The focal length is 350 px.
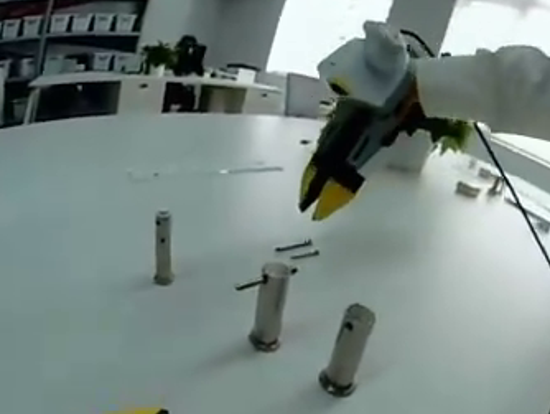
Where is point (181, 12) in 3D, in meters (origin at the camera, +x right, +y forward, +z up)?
(-1.658, 4.889, 3.148)

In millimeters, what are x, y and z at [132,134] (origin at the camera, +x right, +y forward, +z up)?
(-352, 788, 182)

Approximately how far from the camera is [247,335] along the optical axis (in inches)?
9.99

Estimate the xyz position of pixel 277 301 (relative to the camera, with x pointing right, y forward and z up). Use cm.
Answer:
(0.1, 22.9, -6.3)

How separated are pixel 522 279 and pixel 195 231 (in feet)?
1.543

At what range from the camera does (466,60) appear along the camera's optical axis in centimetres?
28.2

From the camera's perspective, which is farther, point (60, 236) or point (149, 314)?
point (60, 236)

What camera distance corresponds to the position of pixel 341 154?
0.353m

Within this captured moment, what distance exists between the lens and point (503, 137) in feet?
6.951

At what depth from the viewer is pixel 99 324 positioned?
23.6 cm

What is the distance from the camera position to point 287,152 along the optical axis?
0.832m

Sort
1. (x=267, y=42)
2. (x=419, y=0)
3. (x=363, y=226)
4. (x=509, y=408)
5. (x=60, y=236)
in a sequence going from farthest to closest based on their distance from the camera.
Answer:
(x=267, y=42) > (x=419, y=0) > (x=363, y=226) > (x=60, y=236) > (x=509, y=408)

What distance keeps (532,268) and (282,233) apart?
43.6cm

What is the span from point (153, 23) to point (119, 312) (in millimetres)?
5642

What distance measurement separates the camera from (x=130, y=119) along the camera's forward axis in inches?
37.25

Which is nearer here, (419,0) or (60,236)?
(60,236)

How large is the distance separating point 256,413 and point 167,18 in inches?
229.73

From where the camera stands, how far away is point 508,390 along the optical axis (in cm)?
21.5

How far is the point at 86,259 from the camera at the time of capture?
1.012 feet

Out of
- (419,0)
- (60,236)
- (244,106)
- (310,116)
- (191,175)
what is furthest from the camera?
(244,106)

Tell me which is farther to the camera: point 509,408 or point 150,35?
point 150,35

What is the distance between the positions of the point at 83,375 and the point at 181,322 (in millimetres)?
92

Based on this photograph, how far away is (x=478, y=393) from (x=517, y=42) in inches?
108.31
